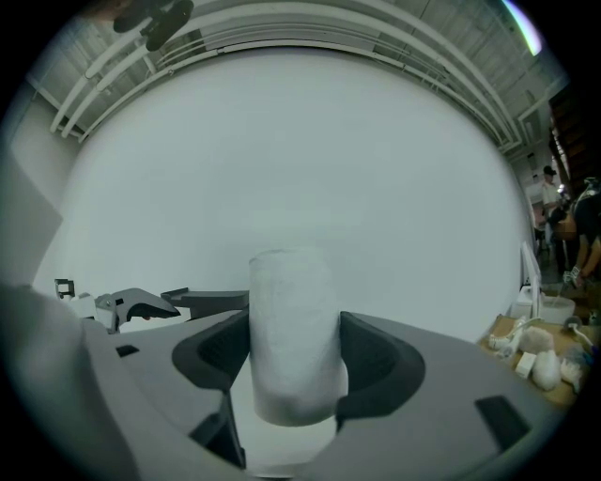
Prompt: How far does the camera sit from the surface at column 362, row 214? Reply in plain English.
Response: From the viewpoint of this photo, the surface at column 362, row 214 is 336 millimeters away.

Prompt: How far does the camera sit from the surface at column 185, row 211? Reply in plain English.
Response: From the viewpoint of this photo, the surface at column 185, row 211 is 307 millimeters away.

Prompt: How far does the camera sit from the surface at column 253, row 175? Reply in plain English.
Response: From the viewpoint of this photo, the surface at column 253, row 175 is 333 millimeters away.

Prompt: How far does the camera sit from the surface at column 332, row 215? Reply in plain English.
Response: From the viewpoint of this photo, the surface at column 332, row 215 is 329 millimeters away.

